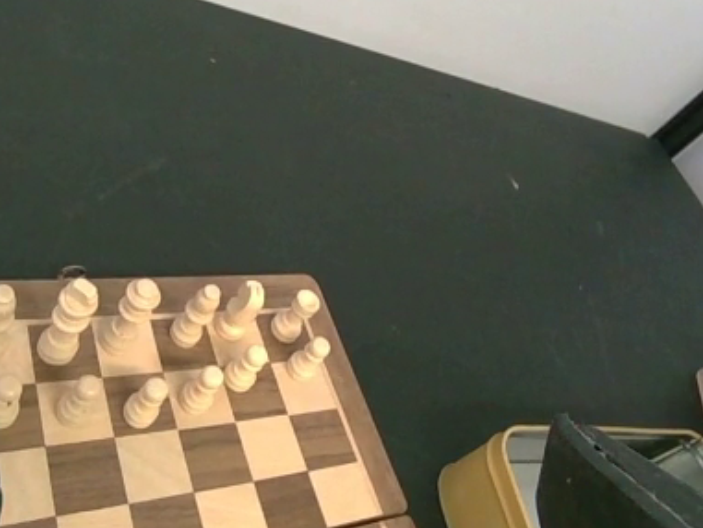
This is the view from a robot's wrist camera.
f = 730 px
Input: What's the range from the camera to the spot at pixel (23, 357)?
A) 0.516 meters
B) 0.192 meters
C) 0.315 meters
Output: C)
Input: Tell me how far into the scene the spot at pixel (491, 170) sits, measured from the camera.
A) 0.674 meters
B) 0.307 meters
C) 3.251 meters
D) 1.480 meters
Output: A)
Input: Can you tell if the spot at pixel (21, 401) is closer to the camera than the spot at pixel (202, 98)?
A) Yes
B) No
Output: A)
Input: Compute the depth of the spot at pixel (93, 61) in camera coordinates.
A) 0.257 meters
B) 0.488 meters
Output: B)
Input: what is distance of the spot at pixel (685, 349) to the camera
A) 0.317 meters
B) 0.658 meters
Output: B)
Input: From the camera, how far is the spot at pixel (113, 98)?
A) 0.241 meters
B) 0.475 meters
Output: B)
